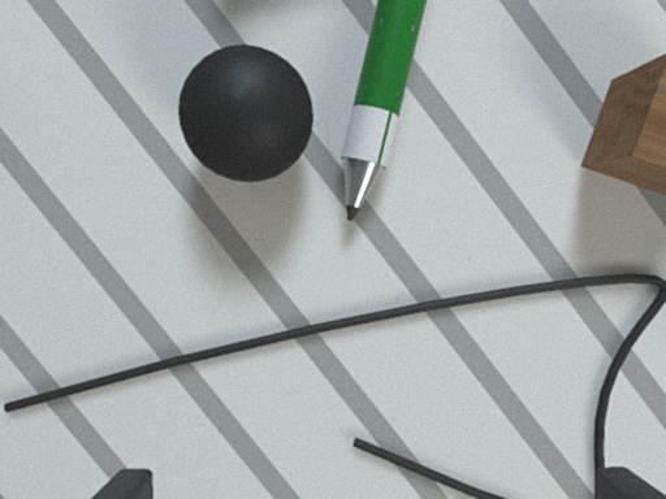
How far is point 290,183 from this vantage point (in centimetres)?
17.5

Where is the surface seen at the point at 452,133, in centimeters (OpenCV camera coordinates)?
(4.0, -4.0, 17.4)

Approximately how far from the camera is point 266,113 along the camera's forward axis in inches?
5.37

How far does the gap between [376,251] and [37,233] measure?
0.12 m

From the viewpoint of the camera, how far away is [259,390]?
18.0 cm

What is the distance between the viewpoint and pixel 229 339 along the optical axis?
0.587 feet

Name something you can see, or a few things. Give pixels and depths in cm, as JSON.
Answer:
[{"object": "marker", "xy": [379, 96], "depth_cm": 15.8}, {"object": "ball", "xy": [246, 113], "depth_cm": 13.5}]

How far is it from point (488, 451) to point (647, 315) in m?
0.07

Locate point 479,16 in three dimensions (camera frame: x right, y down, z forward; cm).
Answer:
(4.9, -7.8, 17.2)

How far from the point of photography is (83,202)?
0.18m

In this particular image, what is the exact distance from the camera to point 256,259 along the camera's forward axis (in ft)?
0.58

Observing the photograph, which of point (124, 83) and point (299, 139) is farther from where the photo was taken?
point (124, 83)

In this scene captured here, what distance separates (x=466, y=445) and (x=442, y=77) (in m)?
0.13

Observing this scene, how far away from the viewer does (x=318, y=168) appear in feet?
0.57

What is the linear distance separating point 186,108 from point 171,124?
0.121ft

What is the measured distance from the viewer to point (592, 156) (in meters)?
0.17

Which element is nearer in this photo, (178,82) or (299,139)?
(299,139)
